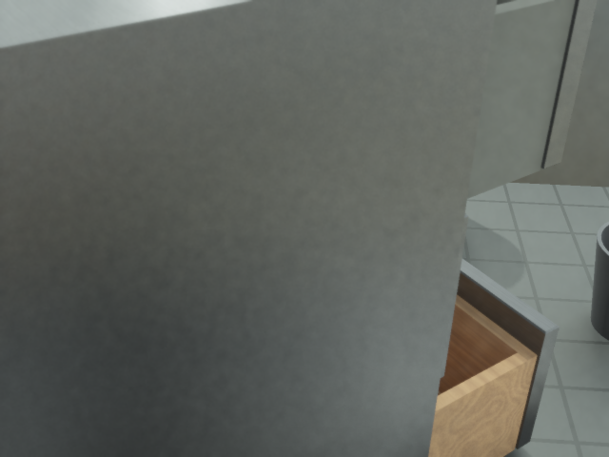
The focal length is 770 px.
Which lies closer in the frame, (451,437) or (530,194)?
(451,437)

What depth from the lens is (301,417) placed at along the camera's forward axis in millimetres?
331

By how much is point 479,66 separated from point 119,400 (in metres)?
0.179

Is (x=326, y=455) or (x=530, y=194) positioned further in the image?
(x=530, y=194)

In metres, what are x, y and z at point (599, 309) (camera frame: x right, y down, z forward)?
(0.228, 0.063, 0.594)

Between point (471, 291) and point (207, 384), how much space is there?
247 mm

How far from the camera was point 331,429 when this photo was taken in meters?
0.349

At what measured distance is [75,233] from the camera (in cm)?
22.4

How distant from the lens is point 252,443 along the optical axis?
320mm

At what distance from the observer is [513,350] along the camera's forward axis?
0.459m

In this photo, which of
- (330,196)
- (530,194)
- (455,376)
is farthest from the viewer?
(530,194)

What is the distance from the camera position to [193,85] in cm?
22.3

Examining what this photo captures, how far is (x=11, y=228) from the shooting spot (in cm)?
21.2

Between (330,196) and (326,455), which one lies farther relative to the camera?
(326,455)

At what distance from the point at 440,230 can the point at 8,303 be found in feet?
0.581

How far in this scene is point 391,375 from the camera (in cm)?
35.6

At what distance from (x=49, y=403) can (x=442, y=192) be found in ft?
0.554

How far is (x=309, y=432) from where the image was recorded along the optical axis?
0.341m

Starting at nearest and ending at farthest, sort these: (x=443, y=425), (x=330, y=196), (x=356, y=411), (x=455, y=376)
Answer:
(x=330, y=196) → (x=356, y=411) → (x=443, y=425) → (x=455, y=376)

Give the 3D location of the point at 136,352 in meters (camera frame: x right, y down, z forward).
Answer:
(-0.057, 0.042, 0.260)

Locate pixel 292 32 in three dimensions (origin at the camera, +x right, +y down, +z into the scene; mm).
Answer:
(-4, -60, 234)

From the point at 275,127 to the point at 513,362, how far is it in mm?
265

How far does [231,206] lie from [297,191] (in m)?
0.026
